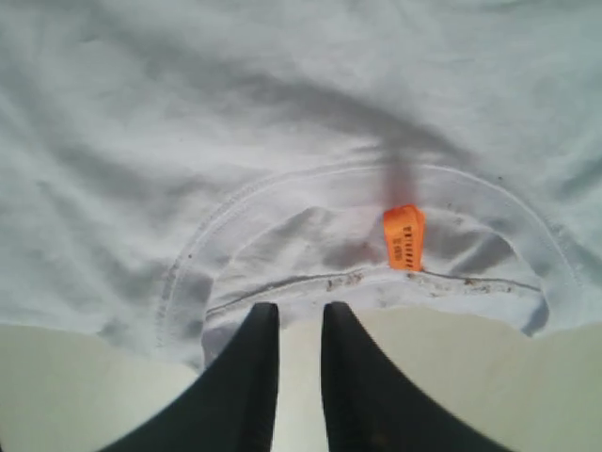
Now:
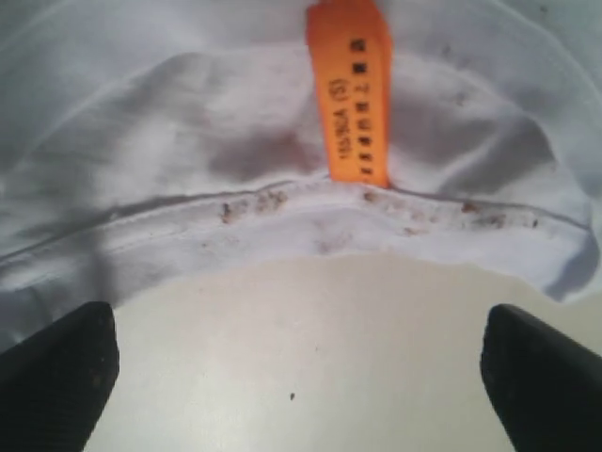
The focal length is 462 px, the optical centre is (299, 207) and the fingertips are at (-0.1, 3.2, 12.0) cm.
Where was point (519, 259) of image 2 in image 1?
[502, 310]
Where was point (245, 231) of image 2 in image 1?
[338, 295]
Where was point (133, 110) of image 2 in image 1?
[285, 235]
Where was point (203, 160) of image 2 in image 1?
[319, 259]
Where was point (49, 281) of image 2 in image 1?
[231, 323]
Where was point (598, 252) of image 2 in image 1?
[548, 306]
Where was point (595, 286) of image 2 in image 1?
[550, 328]
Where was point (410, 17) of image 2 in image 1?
[429, 191]
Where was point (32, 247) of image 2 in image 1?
[226, 304]
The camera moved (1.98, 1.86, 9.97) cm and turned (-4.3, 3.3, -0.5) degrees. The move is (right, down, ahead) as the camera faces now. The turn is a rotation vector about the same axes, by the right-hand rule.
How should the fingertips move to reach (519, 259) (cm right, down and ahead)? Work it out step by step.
In image 1: (502, 310)
Lens distortion: small
Without the rotation = (502, 310) rotated by (4.3, -3.3, 0.5) degrees = (468, 274)
Parallax in x = 468 − 519 = -51 px
Pixels from centre = 468 − 299 = 169 px
Depth = (focal length × move right − pixels from centre × move ahead) ÷ parallax = (462 × 1.98 − 169 × 9.97) ÷ (-51) = (914.76 − 1684.93) ÷ (-51) = -770.17 ÷ (-51) = 15.1 cm
Right of the camera = (x − centre x) × depth ÷ focal length = (519 − 299) × 15.1 ÷ 462 = 7.2 cm
Down from the camera = (y − centre y) × depth ÷ focal length = (259 − 207) × 15.1 ÷ 462 = 1.7 cm
Offset = (right, down, depth) − fingertips = (7.2, 1.7, 15.1) − (-0.1, 3.2, 12.0) = (7.3, -1.5, 3.1) cm
Is that point where the fingertips would close? no
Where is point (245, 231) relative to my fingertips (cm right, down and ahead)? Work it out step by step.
In image 1: (338, 295)
Lens distortion: small
Without the rotation = (338, 295) rotated by (4.3, -3.3, 0.5) degrees = (310, 259)
Parallax in x = 310 − 245 = 65 px
Pixels from centre = 310 − 299 = 11 px
Depth = (focal length × move right − pixels from centre × move ahead) ÷ parallax = (462 × 1.98 − 11 × 9.97) ÷ 65 = (914.76 − 109.67) ÷ 65 = 805.09 ÷ 65 = 12.4 cm
Right of the camera = (x − centre x) × depth ÷ focal length = (245 − 299) × 12.4 ÷ 462 = -1.4 cm
Down from the camera = (y − centre y) × depth ÷ focal length = (231 − 207) × 12.4 ÷ 462 = 0.6 cm
Offset = (right, down, depth) − fingertips = (-1.4, 0.6, 12.4) − (-0.1, 3.2, 12.0) = (-1.3, -2.6, 0.4) cm
Is that point where the fingertips would close? no
